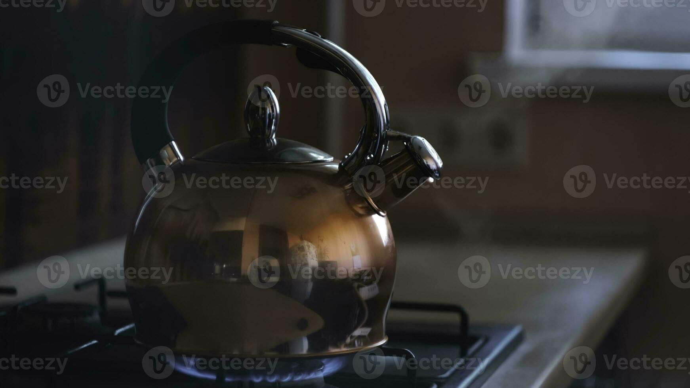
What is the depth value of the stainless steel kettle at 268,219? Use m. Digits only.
0.806
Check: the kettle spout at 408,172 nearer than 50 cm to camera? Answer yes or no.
No
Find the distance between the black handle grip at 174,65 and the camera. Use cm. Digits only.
88.0
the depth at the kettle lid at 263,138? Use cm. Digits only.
86.1
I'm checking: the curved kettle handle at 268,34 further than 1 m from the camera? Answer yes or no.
No
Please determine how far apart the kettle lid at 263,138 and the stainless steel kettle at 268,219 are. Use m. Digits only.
0.080
